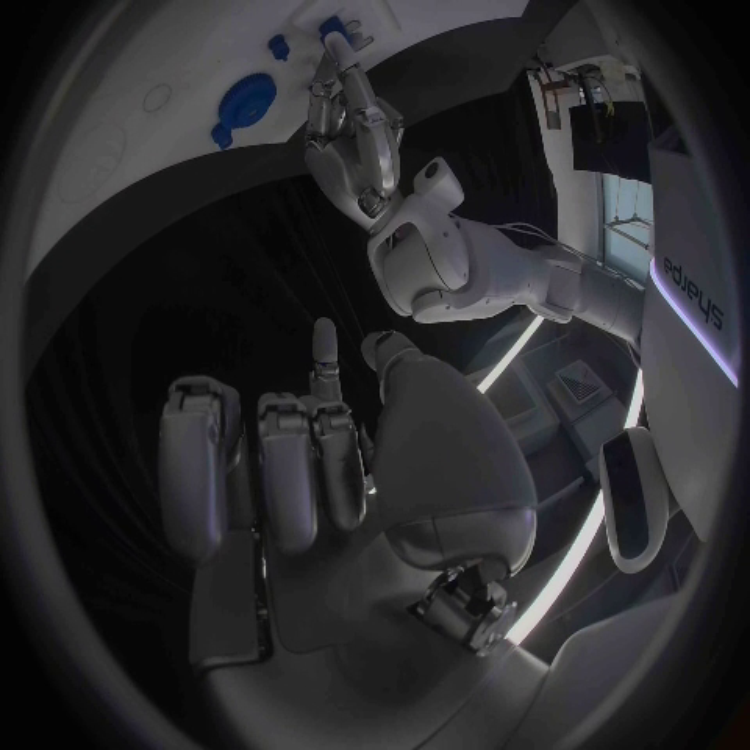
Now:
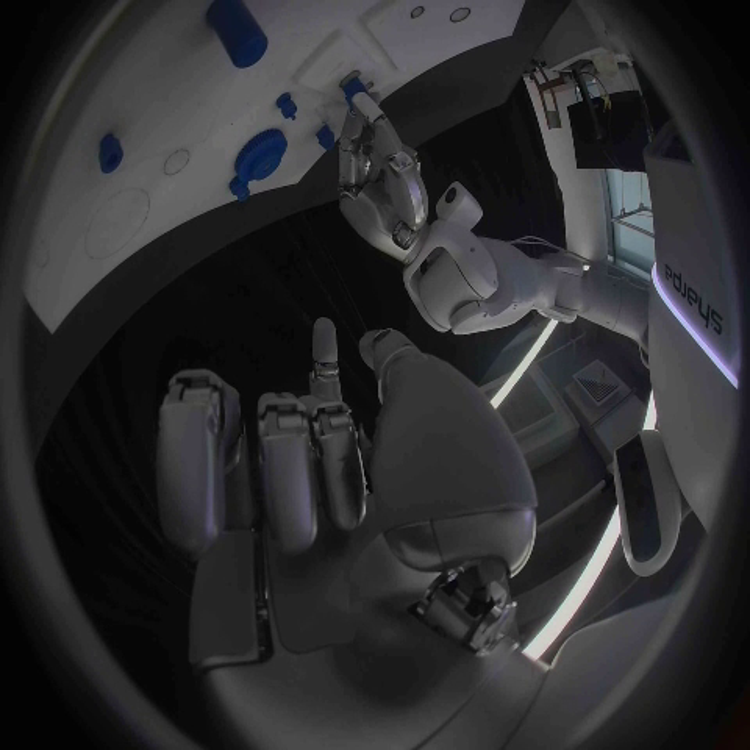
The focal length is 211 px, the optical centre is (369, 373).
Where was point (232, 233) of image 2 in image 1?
[213, 191]
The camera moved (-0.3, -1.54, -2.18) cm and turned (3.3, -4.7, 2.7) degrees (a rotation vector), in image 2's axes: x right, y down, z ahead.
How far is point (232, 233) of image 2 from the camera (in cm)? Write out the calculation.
In image 1: (213, 191)
Lens distortion: too large to triangulate
Depth by eye ≈ 30.1 cm
